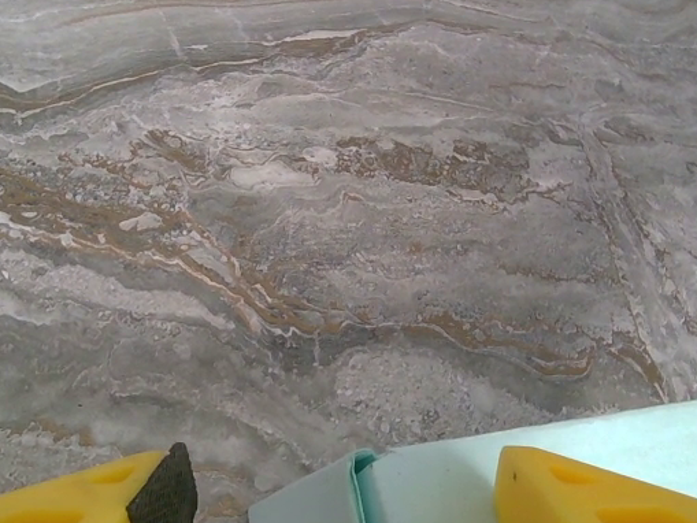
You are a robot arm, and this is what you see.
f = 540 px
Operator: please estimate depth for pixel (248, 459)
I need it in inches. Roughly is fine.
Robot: 7
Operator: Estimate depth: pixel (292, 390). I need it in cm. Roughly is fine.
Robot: 20
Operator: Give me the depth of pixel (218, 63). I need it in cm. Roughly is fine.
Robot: 28
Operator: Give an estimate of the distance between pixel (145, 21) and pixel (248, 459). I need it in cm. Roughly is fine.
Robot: 23
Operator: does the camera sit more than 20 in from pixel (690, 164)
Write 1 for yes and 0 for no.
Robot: 0
